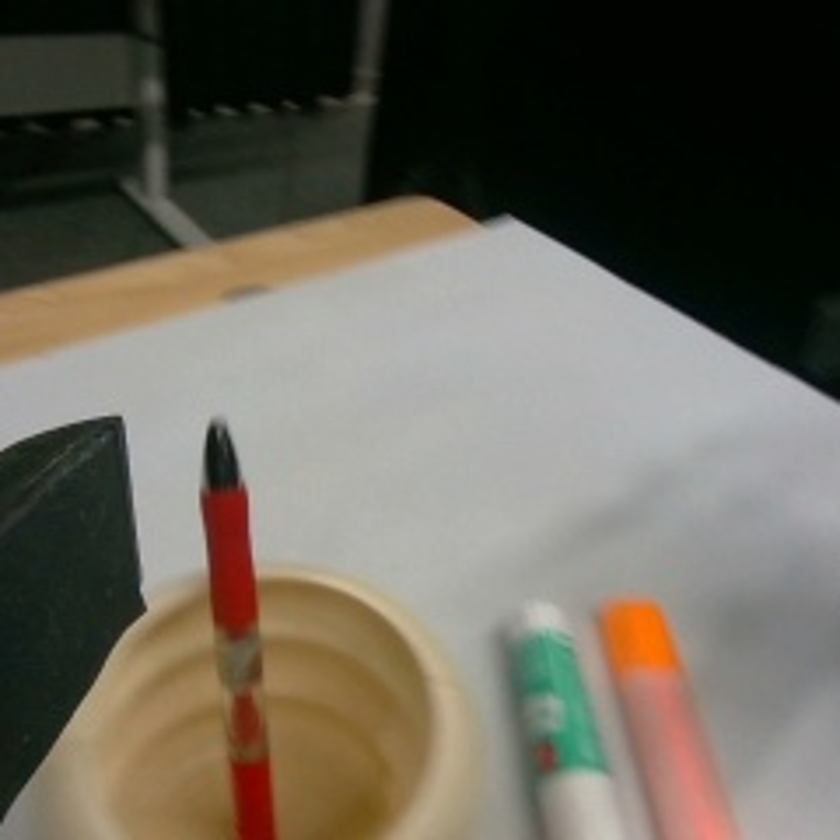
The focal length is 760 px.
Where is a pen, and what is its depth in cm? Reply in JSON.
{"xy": [544, 687], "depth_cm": 28.1}
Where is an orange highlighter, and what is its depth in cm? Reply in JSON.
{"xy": [680, 789], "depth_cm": 26.9}
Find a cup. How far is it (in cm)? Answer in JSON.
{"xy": [372, 722], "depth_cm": 21.9}
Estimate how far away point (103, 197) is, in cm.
184.6
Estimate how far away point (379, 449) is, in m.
0.401
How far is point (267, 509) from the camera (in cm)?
35.4
